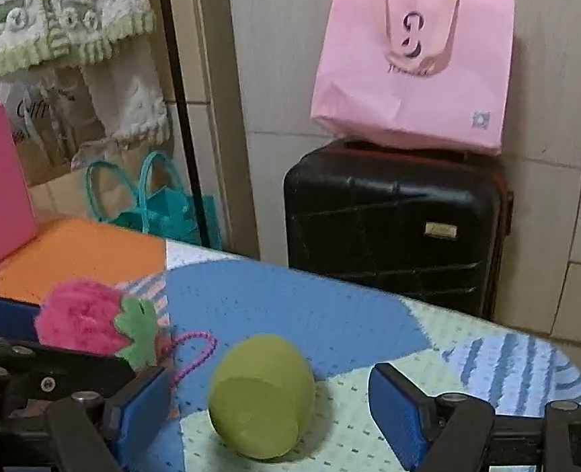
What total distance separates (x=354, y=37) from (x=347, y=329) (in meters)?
0.664

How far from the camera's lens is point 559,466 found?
64mm

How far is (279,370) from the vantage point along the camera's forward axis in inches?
6.73

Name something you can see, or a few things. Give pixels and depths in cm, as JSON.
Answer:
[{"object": "green egg-shaped sponge", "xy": [263, 399], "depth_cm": 16.7}]

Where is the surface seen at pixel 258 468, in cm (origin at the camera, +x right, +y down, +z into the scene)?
(-1.1, 8.7, 17.3)

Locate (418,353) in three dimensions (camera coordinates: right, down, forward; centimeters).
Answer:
(6.1, 5.5, 22.7)

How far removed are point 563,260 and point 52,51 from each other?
114.1 centimetres

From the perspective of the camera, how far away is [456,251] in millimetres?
724

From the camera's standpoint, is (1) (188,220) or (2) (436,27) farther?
(1) (188,220)

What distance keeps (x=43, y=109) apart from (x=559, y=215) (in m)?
1.442

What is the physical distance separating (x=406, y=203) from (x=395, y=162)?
0.081 meters

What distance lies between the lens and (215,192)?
4.337 ft

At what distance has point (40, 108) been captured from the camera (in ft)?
4.613

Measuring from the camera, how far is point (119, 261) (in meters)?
0.319

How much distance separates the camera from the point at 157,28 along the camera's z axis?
1.168 m

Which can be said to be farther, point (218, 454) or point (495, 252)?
point (495, 252)

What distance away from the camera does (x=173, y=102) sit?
1300 mm

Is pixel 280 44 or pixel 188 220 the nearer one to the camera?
pixel 280 44
